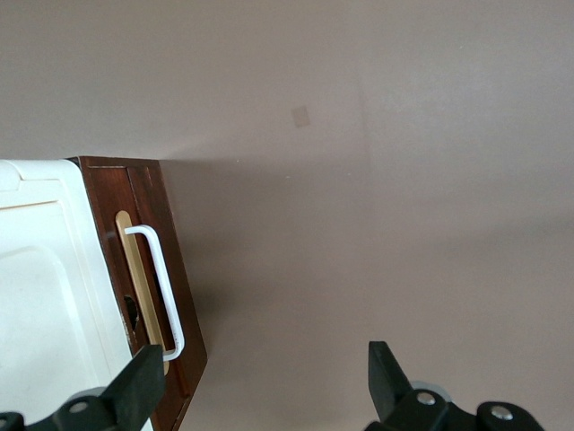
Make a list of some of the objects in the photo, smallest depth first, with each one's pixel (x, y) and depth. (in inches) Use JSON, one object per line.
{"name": "white plastic container", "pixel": [63, 334], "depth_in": 11.2}
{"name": "dark brown wooden cabinet", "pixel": [135, 187], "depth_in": 17.7}

